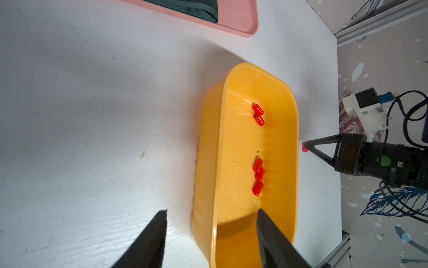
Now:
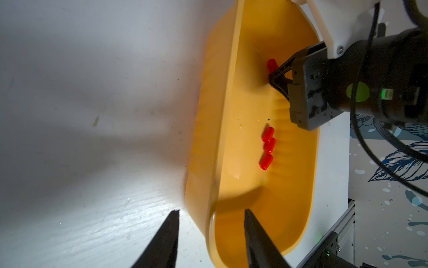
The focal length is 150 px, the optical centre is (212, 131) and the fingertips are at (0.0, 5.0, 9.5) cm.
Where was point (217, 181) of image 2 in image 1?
[217, 205]
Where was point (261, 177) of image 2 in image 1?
[255, 203]
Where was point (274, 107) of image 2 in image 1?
[261, 140]
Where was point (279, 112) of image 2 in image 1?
[266, 145]
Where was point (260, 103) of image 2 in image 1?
[250, 138]
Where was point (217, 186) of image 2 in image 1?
[218, 210]
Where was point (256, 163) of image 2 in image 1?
[250, 190]
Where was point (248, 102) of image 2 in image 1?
[239, 137]
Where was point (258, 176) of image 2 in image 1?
[251, 203]
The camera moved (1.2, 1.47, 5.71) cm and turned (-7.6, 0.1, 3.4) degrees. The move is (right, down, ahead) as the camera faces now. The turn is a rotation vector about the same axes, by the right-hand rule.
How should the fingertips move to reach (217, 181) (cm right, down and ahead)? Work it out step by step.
Same point in image 1: (217, 205)
Lens distortion: small
Corrected for the turn = (217, 205) rotated by (7.6, -0.1, -3.4) degrees = (220, 181)
Shift in x = 220 - 217 = 3 px, too small to triangulate
Depth by eye ~ 9.6 cm
Right of the camera ~ 0.3 cm
Down from the camera ~ 3.0 cm
Offset = (right, down, depth) - fingertips = (0.3, 3.0, 9.6) - (0.0, 5.0, 9.5) = (0.3, -2.0, 0.1) cm
Would the fingertips close on that exact spot? maybe
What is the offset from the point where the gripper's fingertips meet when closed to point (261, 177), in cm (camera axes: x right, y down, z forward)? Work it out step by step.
Same point in image 1: (255, 203)
Lens distortion: small
Corrected for the turn = (255, 203) rotated by (7.6, -0.1, -3.4) degrees = (256, 177)
Shift in x = 256 - 261 = -5 px, too small to triangulate
Depth by eye ~ 21.0 cm
Right of the camera ~ 7.0 cm
Down from the camera ~ 6.0 cm
Offset = (right, down, depth) - fingertips = (7.0, 6.0, 21.0) - (0.0, 5.0, 9.5) = (7.0, 1.0, 11.5) cm
Would the fingertips close on that exact spot? no
